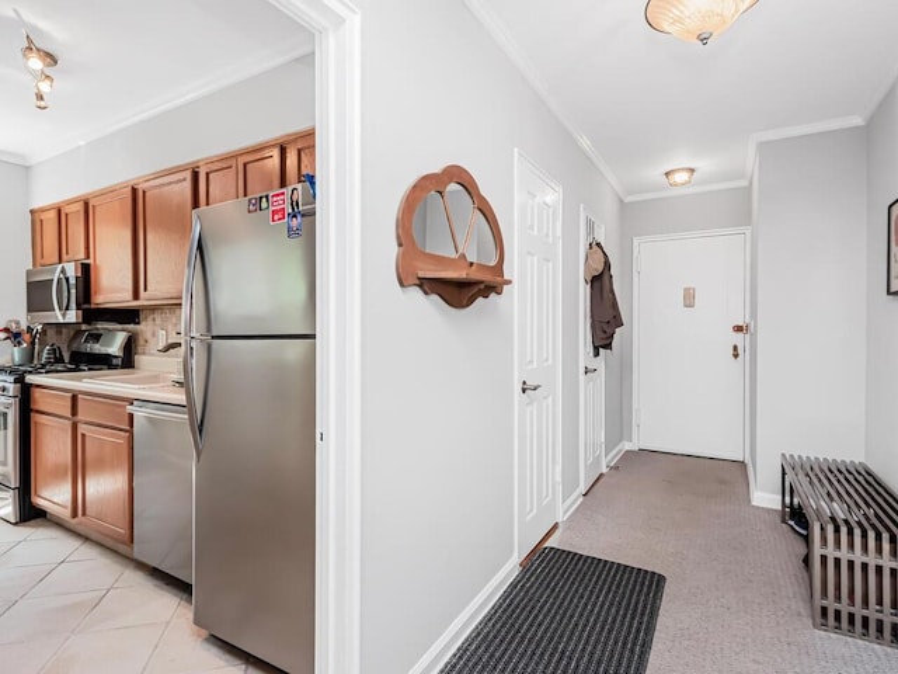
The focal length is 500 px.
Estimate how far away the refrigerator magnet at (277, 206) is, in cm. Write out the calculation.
Edge pixels: (277, 190), (278, 223)
Physical span ~ 10.6 cm
Span in pixels = sqrt((278 - 277)**2 + (223 - 190)**2) = 33 px
Depth = focal length * physical span / span in pixels = 500 * 10.6 / 33 = 160.6 cm
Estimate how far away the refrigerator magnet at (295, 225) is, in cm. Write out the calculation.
Edge pixels: (294, 211), (294, 238)
Physical span ~ 8.5 cm
Span in pixels = 238 - 211 = 27 px
Depth = focal length * physical span / span in pixels = 500 * 8.5 / 27 = 157.4 cm
